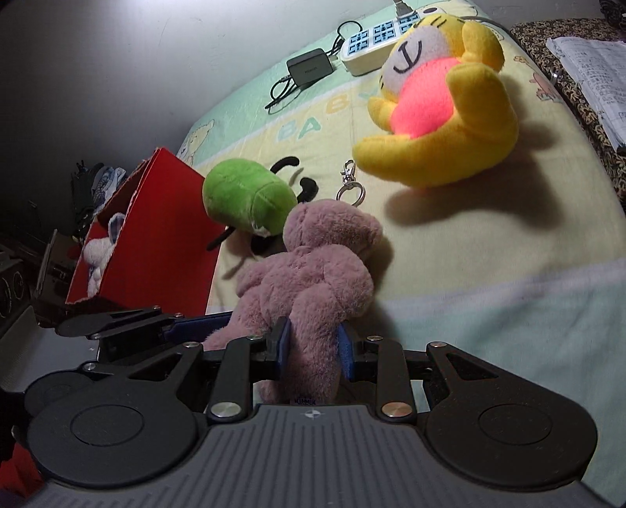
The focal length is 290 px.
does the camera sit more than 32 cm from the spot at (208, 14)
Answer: yes
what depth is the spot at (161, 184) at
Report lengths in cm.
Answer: 29.3 cm
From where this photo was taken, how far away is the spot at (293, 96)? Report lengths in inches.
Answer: 17.0 in
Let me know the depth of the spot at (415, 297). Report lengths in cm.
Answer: 18.8 cm
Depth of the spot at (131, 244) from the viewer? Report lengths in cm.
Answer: 25.2 cm
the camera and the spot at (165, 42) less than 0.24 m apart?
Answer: no
